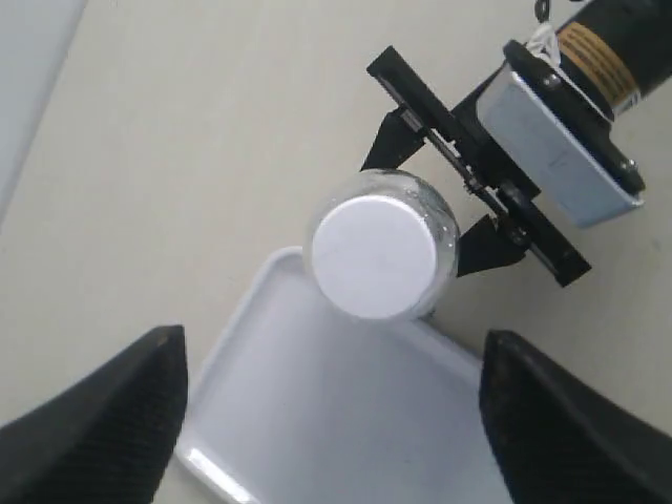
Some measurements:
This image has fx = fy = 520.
Question: which way would the label have to go, left or right, to be in the middle of the frame horizontally?
Answer: left

Question: Destination is the white tray at column 318, row 406. Moving the label there: closer to the camera or farther from the camera?
Answer: farther

Question: in the frame, does the white tray at column 318, row 406 sit left or right of the label?
Answer: left

Question: On screen, must the label move down or up to reach the white tray at column 318, row 406?
Answer: down

